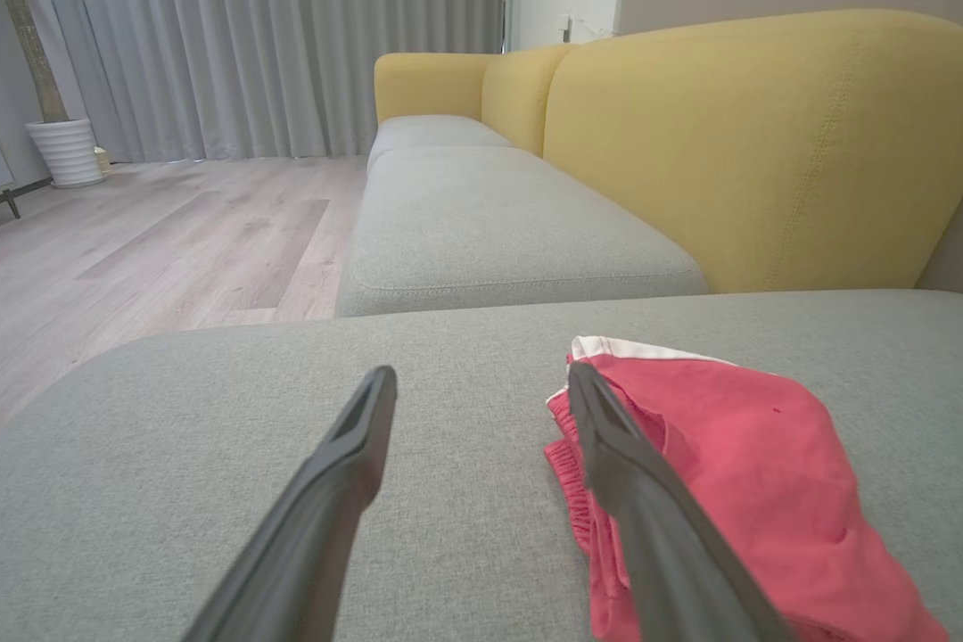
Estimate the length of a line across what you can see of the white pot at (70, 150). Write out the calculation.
Actual size ≈ 28.6 cm
Opposite edges: (43, 158), (94, 145)
Size in the image = √((94 − 43)² + (158 − 145)²) = 53 px
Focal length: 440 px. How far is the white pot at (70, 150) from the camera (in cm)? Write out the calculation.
Depth = focal length × actual size / size in the image = 440 × 28.6 / 53 = 237.4 cm
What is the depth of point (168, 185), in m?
2.560
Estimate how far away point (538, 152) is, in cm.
160.2
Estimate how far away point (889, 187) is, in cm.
55.2
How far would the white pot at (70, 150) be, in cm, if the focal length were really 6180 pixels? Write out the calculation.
Depth = focal length × actual size / size in the image = 6180 × 28.6 / 53 = 3334.9 cm
